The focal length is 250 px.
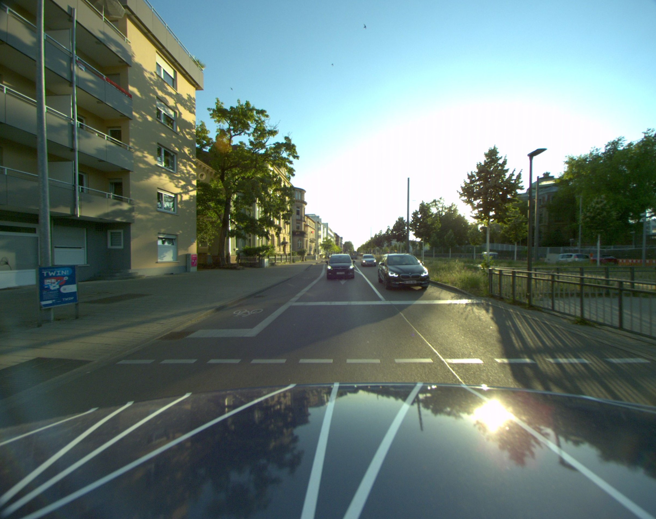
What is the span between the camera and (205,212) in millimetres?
23763

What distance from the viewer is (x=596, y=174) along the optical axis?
133 feet

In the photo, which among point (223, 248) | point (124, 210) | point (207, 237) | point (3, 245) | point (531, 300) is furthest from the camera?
point (207, 237)

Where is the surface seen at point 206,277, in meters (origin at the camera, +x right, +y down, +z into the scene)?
(-7.82, 1.14, 16.30)

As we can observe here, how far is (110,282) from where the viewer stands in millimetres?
12813

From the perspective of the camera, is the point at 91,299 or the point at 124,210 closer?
the point at 91,299

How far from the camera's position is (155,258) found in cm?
1530

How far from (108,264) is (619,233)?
6882 centimetres

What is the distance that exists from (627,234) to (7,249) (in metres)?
71.9

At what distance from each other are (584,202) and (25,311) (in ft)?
216

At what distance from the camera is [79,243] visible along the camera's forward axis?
1264 cm

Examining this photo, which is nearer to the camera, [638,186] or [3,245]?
[3,245]

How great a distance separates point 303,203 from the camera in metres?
57.4

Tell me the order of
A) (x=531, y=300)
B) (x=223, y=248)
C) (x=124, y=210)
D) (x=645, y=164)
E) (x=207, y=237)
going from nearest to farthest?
(x=531, y=300) → (x=124, y=210) → (x=223, y=248) → (x=207, y=237) → (x=645, y=164)

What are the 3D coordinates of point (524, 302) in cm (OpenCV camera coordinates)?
(615, 135, 747)

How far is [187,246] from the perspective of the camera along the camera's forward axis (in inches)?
719

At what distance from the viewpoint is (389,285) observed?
424 inches

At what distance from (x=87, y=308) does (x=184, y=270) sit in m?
10.7

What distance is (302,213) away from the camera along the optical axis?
57356 millimetres

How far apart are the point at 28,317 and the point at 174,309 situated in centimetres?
316

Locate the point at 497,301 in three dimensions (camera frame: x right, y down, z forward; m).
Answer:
(5.40, 1.34, 7.62)

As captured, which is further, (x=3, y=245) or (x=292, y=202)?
(x=292, y=202)

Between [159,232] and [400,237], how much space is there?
2459cm
